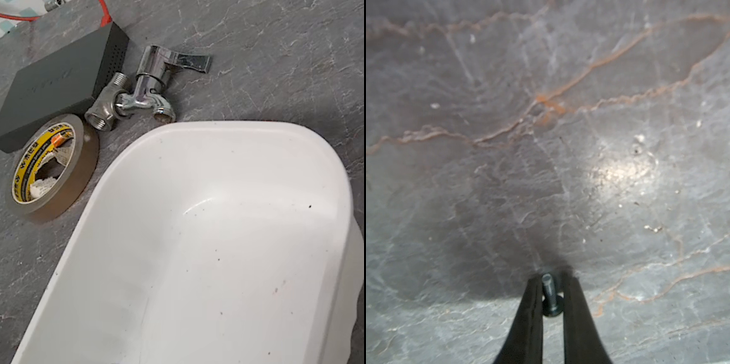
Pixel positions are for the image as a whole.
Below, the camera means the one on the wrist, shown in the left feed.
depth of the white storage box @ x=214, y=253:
27 cm
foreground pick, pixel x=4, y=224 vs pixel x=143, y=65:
pixel x=143, y=65
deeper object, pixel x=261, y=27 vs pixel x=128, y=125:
pixel x=128, y=125
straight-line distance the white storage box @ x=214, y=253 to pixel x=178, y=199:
4 cm
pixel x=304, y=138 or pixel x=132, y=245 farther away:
pixel x=132, y=245
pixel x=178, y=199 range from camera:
29 cm
